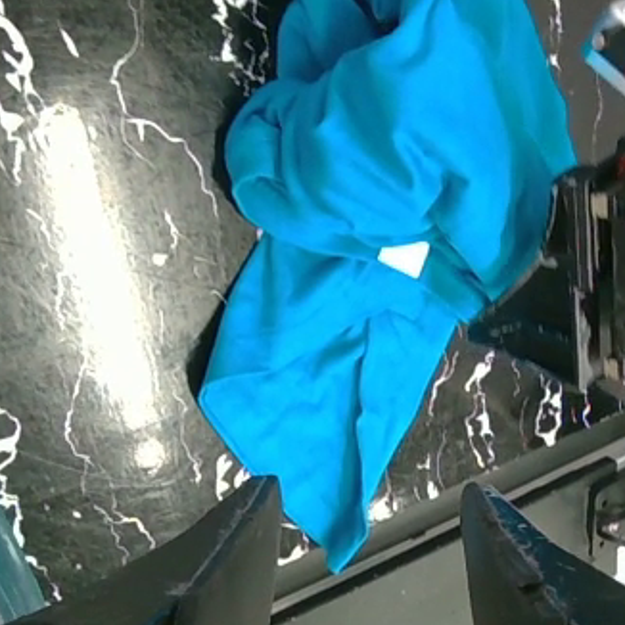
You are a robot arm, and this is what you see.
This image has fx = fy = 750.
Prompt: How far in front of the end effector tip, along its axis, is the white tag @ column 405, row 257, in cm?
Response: 22

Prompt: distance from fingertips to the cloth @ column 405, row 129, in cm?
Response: 19

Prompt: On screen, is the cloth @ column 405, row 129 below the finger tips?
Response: no

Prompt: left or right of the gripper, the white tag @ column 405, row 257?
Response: right

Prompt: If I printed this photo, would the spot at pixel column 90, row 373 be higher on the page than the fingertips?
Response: yes

